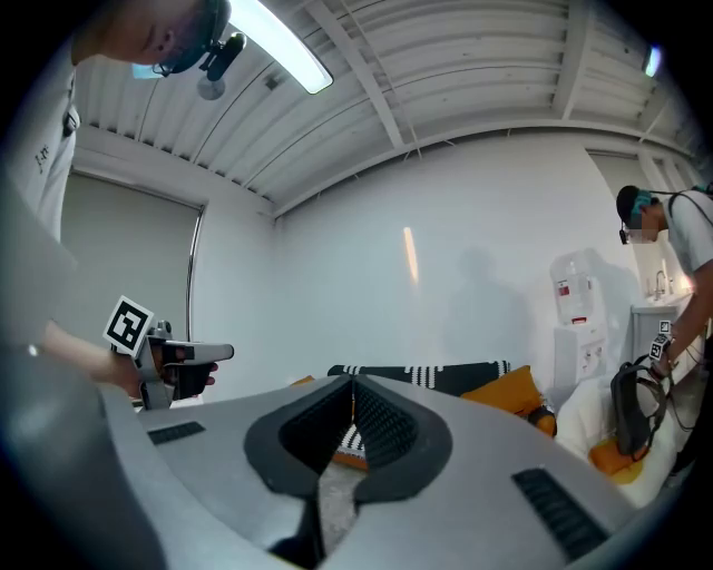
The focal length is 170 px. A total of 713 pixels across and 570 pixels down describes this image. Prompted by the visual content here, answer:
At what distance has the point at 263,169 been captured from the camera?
1.581 m

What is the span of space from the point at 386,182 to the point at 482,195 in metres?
0.962

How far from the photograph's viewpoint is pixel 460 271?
1198 millimetres

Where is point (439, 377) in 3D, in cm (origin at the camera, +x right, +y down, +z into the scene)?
(62.2, 67.3, 111.7)

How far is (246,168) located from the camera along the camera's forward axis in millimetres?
1501

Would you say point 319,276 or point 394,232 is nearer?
point 394,232

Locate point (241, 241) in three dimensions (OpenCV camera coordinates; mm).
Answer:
(-1424, -593, 1789)

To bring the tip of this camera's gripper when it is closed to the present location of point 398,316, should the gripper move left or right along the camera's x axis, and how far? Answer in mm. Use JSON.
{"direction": "right", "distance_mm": 357}

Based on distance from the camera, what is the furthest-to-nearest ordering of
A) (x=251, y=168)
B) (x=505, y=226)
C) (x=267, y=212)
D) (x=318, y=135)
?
(x=267, y=212), (x=251, y=168), (x=318, y=135), (x=505, y=226)

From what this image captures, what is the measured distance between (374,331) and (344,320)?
0.333 meters

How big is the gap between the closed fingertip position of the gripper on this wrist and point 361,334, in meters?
1.488

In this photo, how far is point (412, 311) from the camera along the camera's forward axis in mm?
1352

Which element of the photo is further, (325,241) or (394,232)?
(325,241)

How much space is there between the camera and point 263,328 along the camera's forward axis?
1.904 meters

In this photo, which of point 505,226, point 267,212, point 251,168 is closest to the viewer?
point 505,226

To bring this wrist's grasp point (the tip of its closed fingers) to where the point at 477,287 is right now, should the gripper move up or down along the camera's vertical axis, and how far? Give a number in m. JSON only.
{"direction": "up", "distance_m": 0.064}

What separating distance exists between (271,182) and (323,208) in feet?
2.573

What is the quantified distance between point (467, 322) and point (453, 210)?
3.062ft

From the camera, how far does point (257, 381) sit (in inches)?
66.20

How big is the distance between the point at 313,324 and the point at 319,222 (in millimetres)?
1240

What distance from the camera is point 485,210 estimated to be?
1126 millimetres

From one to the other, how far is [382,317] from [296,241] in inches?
59.67

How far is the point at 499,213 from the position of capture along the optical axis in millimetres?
1066

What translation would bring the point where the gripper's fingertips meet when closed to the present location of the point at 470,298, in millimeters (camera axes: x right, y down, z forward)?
(871, 21, 1036)

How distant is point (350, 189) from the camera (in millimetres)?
1813

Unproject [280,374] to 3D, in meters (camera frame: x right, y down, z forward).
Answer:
(-1.011, 1.122, 1.962)

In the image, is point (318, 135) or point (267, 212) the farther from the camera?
point (267, 212)
